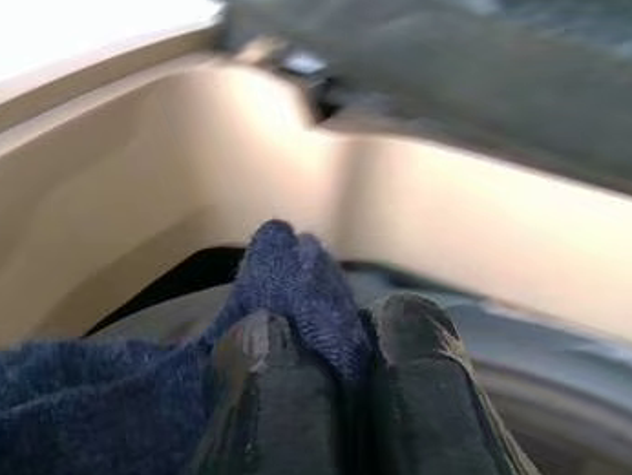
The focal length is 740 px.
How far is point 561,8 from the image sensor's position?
32.8cm

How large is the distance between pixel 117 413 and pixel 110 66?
0.702 feet

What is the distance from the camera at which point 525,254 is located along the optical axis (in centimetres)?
37.0

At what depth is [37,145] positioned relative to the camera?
0.776 feet

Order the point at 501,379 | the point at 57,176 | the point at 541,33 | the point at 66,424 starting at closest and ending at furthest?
the point at 66,424, the point at 57,176, the point at 541,33, the point at 501,379

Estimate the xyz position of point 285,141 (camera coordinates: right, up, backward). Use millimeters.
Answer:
(-15, 46, -358)

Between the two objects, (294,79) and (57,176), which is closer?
(57,176)

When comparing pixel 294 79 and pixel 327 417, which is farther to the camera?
pixel 294 79

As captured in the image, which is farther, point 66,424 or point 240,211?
point 240,211

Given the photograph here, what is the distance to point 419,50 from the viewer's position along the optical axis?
13.68 inches

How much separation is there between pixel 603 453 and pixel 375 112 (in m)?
0.224

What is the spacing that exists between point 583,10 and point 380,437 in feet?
0.996

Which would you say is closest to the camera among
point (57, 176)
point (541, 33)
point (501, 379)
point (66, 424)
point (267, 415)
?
point (267, 415)

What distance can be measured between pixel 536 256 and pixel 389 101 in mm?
105

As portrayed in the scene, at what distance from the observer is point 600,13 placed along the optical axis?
12.80 inches

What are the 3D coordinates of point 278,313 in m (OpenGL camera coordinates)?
(-0.005, -0.010, -0.094)

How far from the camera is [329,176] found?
14.41 inches

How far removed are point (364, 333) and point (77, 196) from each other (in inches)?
7.77

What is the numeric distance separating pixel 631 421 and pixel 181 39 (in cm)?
30.1

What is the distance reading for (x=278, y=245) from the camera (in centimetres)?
10.8

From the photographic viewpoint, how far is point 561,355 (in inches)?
15.44

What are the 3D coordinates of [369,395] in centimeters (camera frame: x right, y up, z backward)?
(0.5, -1.6, -7.4)

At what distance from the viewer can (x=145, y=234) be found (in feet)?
1.012
